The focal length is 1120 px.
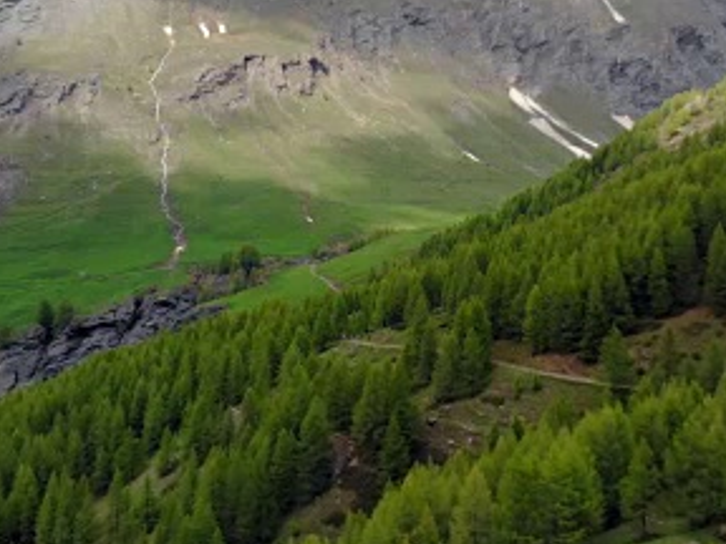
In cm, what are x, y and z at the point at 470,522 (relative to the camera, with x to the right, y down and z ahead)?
(735, 1704, 7626)

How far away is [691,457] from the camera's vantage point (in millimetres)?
73681

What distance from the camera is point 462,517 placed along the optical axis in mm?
76411

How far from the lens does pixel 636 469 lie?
76.5 metres

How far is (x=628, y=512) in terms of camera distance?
7738cm

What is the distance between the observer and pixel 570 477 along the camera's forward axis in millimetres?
75578

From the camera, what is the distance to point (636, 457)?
7713 cm

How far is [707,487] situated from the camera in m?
73.1

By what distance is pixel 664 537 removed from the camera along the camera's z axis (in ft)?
243

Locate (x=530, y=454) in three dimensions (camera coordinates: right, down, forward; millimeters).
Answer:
(11925, 12940, 79073)

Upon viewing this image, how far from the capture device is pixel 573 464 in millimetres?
76603
